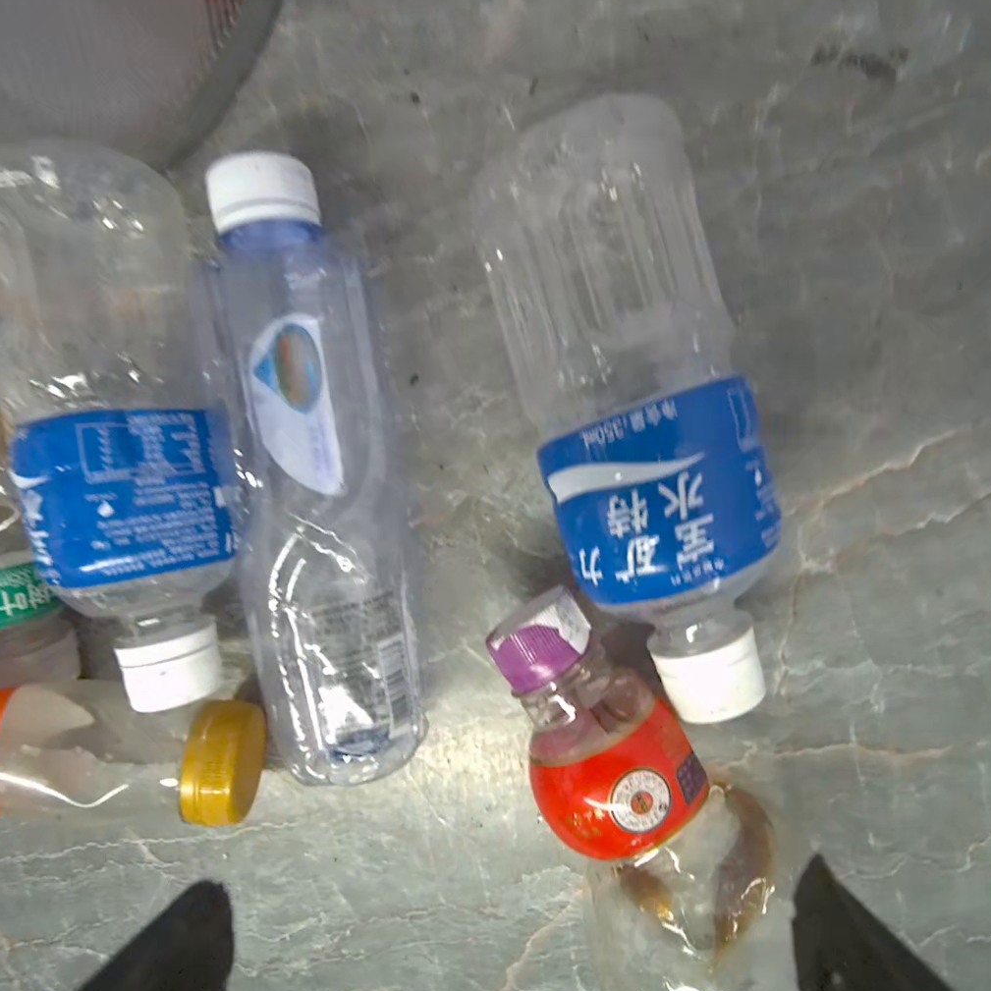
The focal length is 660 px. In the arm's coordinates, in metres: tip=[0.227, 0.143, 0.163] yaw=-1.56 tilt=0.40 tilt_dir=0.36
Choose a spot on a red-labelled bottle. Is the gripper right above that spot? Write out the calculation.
Red-labelled bottle: pixel (622, 791)
Where the gripper would land: (555, 681)
Gap right in the image ≈ 0.021 m
Gap up in the image ≈ -0.026 m
Image right, in the arm's axes = (cos(yaw), sin(yaw)) = (cos(-1.56), sin(-1.56)) = (0.011, -1.000)
Image up, in the arm's axes = (-sin(yaw), cos(yaw)) = (1.000, 0.011)
Move = gap right · image right + gap up · image up = 0.021 · (0.011, -1.000) + (-0.026) · (1.000, 0.011) = (-0.026, -0.021) m
Target = tip + move = (0.227, 0.143) + (-0.026, -0.021) = (0.201, 0.122) m
Length of the move = √((-0.026)² + (-0.021)²) = 0.033 m
Lined up (within 0.02 m)? 0.033 ≥ 0.02, so no
